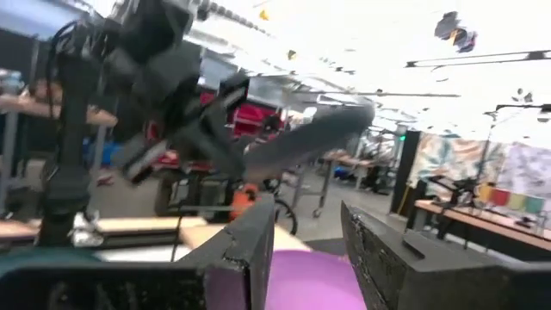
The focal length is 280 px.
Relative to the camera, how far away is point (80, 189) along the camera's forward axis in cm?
55.6

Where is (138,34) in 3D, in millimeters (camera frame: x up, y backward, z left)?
(133, -302, 152)

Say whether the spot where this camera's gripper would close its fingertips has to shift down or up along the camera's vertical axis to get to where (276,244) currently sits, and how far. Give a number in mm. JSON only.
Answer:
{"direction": "down", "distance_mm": 133}

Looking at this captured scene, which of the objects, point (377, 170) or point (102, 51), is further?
point (377, 170)

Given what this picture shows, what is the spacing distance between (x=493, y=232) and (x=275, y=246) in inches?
88.24

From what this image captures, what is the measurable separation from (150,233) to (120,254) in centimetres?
9.9

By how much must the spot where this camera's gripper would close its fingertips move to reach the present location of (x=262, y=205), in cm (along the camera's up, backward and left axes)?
(0.2, 1.5, 1.6)

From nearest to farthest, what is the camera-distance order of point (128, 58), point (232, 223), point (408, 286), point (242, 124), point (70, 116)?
point (408, 286) → point (232, 223) → point (128, 58) → point (70, 116) → point (242, 124)

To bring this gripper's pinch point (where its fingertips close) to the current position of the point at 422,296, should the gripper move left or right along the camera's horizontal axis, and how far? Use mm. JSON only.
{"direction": "right", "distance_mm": 18}

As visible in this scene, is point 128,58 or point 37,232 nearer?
point 128,58

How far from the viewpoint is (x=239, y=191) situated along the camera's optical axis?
120.57 inches

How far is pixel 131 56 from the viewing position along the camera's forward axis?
1.026 feet

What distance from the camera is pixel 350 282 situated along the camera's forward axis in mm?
361

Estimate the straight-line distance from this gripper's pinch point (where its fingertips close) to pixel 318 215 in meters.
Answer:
4.056

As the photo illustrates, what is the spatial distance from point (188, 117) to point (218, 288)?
282 millimetres

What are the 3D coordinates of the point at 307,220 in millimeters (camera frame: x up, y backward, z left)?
(-868, -3760, -419)

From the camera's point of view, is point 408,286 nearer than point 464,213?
Yes

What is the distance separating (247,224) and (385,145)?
6.025m

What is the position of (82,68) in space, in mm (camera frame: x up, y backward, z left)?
(168, -529, 375)

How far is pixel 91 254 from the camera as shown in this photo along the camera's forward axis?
20.98 inches

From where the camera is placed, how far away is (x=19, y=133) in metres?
2.125

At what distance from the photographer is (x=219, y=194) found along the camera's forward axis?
3097 millimetres

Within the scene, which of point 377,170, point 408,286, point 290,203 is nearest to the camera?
point 408,286

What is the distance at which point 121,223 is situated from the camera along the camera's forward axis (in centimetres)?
72.0

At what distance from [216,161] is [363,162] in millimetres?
5790

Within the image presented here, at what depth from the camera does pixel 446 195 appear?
2.439 meters

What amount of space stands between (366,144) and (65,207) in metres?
5.821
